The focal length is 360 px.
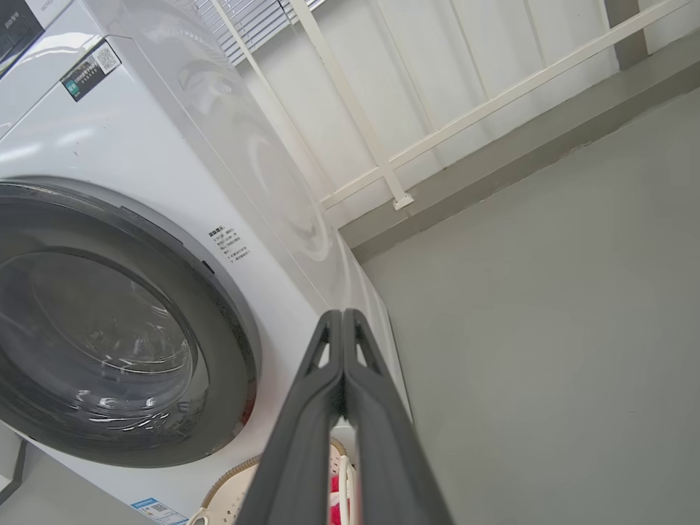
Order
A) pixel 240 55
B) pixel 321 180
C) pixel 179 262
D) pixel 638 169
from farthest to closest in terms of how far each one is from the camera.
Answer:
1. pixel 321 180
2. pixel 240 55
3. pixel 638 169
4. pixel 179 262

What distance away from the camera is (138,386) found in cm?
56.1

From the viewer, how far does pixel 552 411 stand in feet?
1.765

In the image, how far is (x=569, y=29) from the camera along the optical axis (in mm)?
1131

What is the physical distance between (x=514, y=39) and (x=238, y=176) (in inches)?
44.45

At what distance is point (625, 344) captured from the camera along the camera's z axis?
564 mm

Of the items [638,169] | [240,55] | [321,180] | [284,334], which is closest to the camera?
[284,334]

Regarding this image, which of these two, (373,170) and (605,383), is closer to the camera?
(605,383)

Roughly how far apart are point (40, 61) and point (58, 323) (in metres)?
0.367

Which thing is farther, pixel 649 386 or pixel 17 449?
pixel 17 449

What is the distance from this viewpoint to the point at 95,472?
61.3 centimetres

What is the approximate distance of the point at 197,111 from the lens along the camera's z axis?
42.2 centimetres

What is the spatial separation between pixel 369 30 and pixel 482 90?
421mm

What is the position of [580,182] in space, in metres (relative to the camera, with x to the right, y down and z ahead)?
(0.621, -0.216, 0.988)

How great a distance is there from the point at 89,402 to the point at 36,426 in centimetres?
8.0

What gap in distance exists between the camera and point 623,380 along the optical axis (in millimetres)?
520

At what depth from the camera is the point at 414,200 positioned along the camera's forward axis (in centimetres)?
125.2

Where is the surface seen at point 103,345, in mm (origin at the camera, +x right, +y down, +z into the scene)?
(-385, 131, 528)

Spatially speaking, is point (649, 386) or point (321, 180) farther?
point (321, 180)

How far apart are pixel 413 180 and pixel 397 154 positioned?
0.191 m

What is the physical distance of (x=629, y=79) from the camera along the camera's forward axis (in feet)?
3.842

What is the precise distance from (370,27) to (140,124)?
985 millimetres

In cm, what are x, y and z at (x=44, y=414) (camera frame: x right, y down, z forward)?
(-47.3, 23.6, 50.8)
